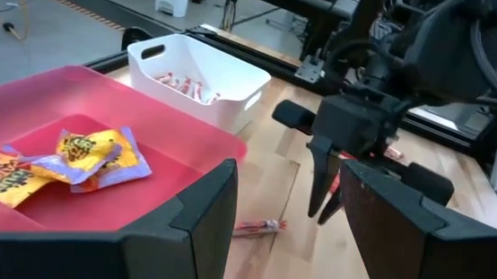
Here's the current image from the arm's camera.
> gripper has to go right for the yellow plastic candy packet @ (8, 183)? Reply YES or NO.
NO
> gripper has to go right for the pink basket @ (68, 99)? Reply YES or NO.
NO
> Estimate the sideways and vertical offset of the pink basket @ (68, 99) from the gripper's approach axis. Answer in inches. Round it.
You'd move 10 in left and 2 in down.
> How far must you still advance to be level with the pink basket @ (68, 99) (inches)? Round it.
Roughly 10 in ahead of the tips.
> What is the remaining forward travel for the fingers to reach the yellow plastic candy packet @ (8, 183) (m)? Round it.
Around 0.13 m forward.
